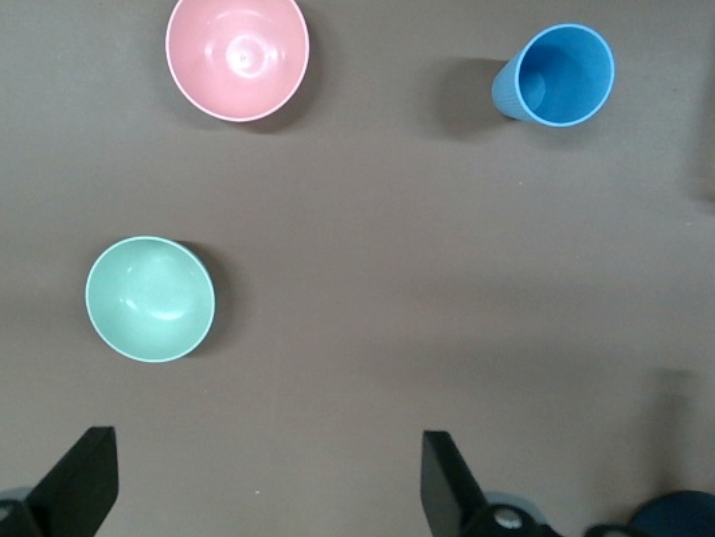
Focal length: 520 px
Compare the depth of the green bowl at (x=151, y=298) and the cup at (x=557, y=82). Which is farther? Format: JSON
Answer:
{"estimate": "green bowl"}
